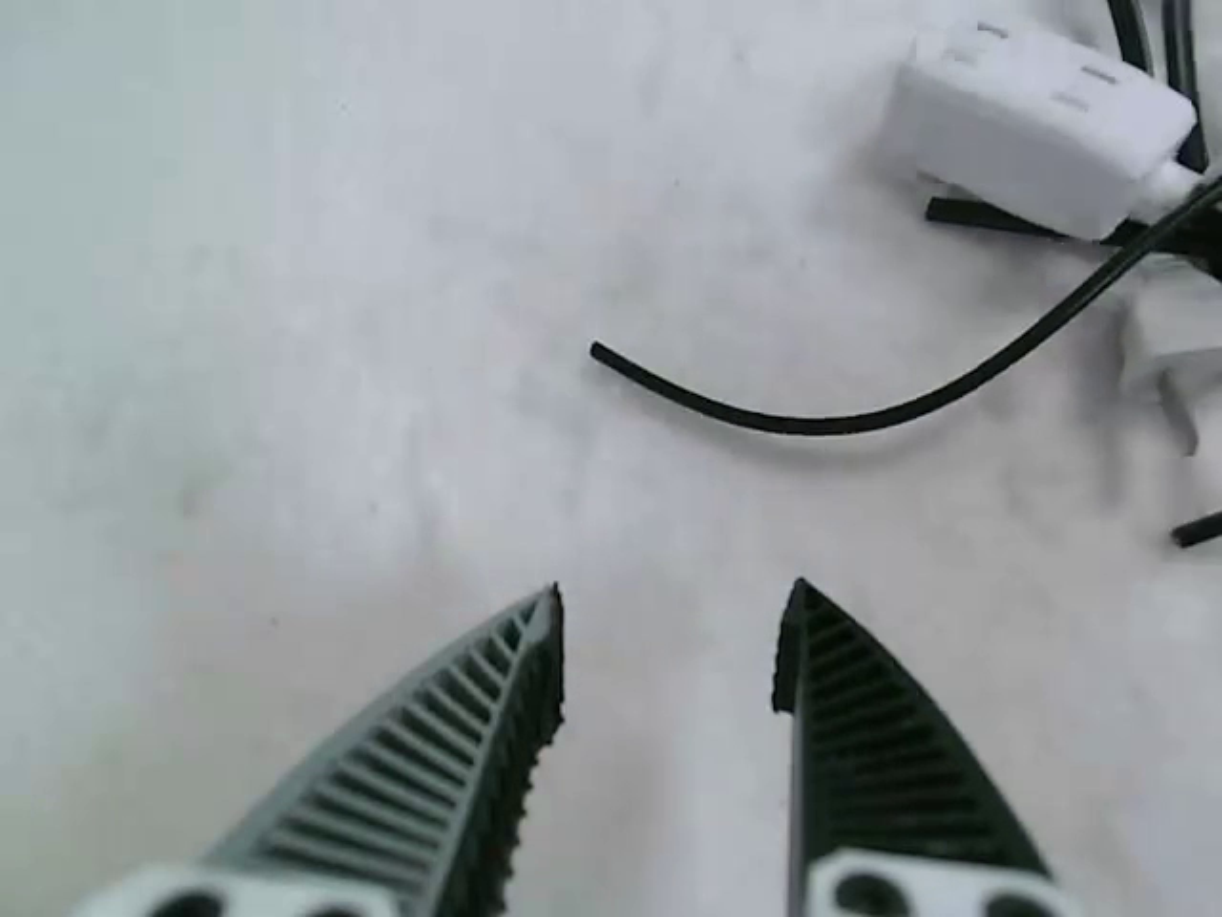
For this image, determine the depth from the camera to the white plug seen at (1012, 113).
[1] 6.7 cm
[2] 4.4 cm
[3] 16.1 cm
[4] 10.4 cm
[3]
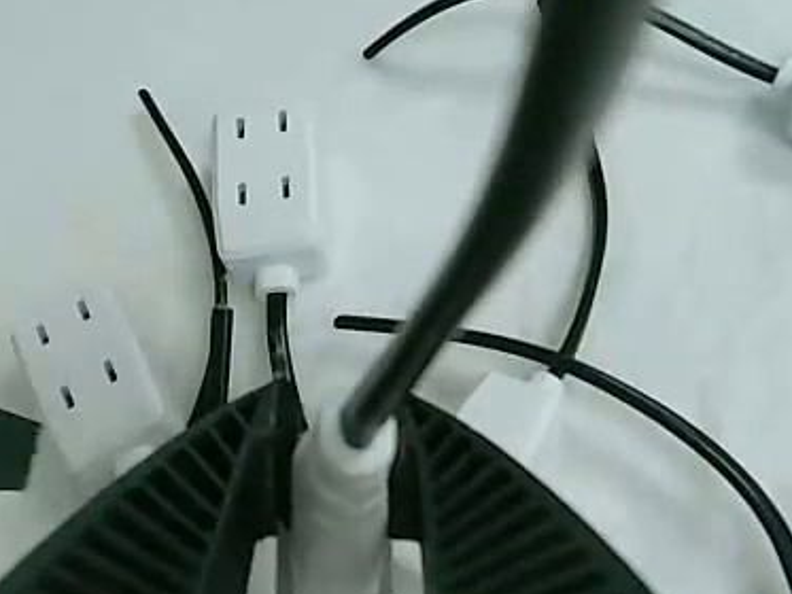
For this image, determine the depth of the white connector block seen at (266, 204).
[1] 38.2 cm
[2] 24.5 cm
[2]
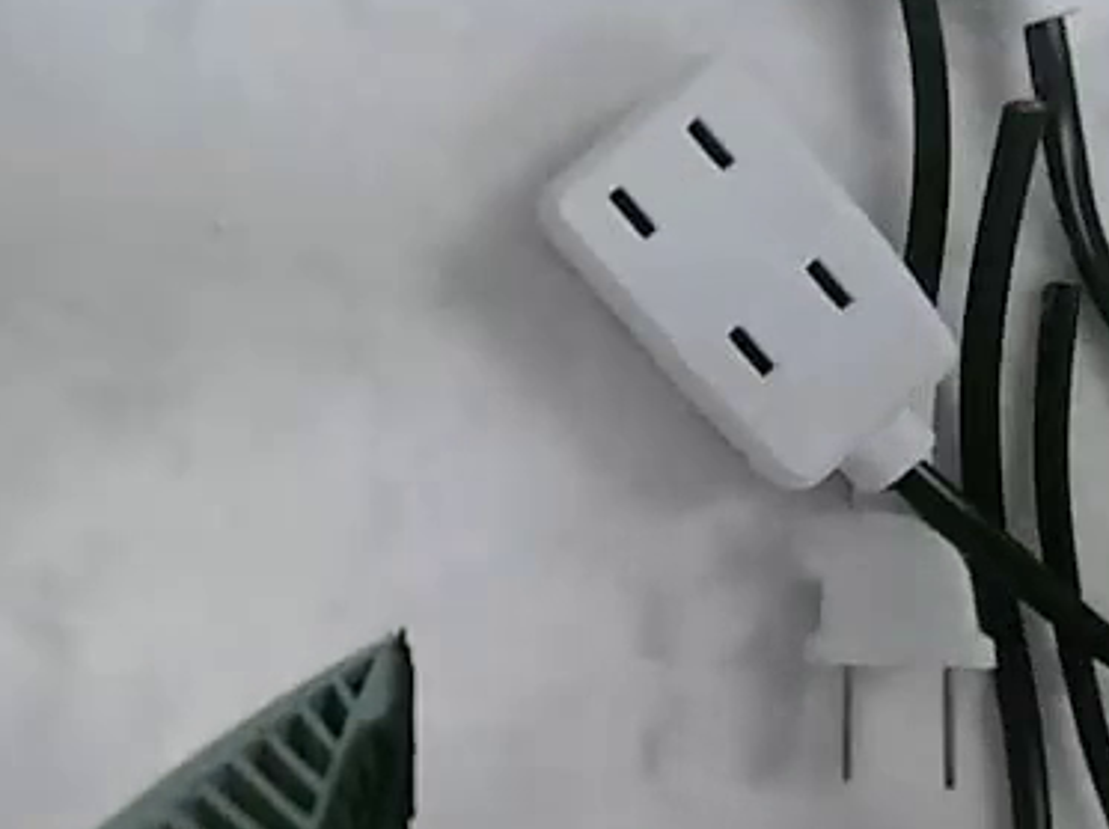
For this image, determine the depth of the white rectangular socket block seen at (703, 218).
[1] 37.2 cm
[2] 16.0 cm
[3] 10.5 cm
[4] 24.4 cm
[2]
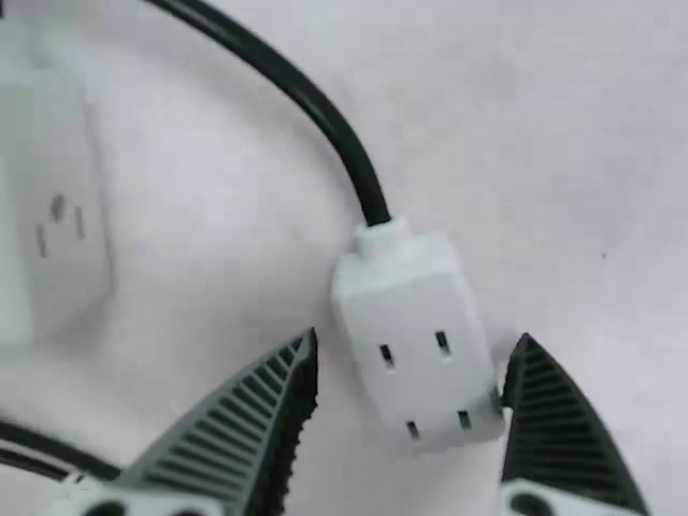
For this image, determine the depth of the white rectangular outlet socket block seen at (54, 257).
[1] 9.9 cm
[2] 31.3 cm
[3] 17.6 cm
[1]
